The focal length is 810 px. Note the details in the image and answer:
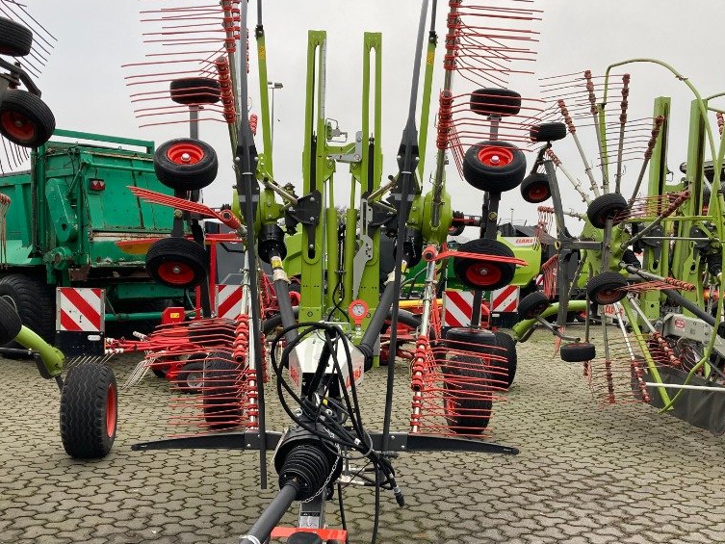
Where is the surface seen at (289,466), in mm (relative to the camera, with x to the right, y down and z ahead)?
(-245, 652, 2703)

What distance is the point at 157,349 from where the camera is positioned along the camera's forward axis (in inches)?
176

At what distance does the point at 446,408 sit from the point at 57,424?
351 cm

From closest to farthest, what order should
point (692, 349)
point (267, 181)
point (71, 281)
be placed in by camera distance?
point (267, 181) < point (692, 349) < point (71, 281)

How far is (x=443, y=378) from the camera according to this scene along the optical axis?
4.17 meters

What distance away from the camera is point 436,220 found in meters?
4.55

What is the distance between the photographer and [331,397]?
334 cm

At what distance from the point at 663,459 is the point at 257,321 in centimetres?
382

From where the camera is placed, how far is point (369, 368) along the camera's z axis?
14.3 ft

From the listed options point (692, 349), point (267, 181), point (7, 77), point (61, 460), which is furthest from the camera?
point (692, 349)

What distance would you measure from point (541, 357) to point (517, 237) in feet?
22.9

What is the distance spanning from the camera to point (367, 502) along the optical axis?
462 centimetres

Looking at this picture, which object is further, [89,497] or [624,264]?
[624,264]

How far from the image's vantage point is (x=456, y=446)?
11.1 ft

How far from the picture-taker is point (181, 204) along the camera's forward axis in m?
4.25

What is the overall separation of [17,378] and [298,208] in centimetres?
513

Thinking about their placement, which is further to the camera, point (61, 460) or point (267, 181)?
point (61, 460)

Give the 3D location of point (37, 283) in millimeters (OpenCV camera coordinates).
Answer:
(-3670, 135, 9278)

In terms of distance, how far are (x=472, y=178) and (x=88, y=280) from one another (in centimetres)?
620

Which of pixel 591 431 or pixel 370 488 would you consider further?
pixel 591 431

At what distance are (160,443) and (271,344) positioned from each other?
68 centimetres

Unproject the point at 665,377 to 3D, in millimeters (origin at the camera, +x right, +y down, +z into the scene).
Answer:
(2494, 871, 6568)

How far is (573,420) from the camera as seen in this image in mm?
6779
